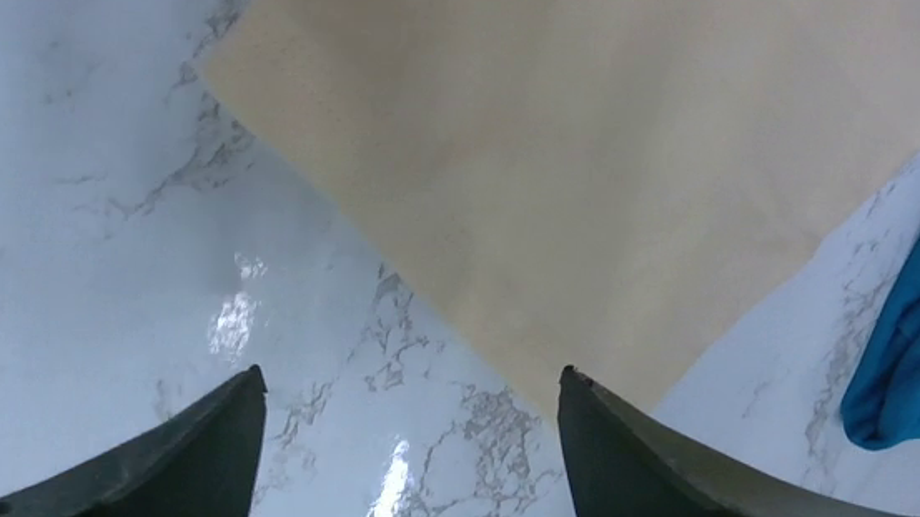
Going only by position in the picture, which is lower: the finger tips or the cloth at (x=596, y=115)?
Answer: The finger tips.
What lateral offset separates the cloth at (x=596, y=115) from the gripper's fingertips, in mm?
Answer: Right 52mm.
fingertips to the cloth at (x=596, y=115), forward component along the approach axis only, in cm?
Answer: 7.5cm.
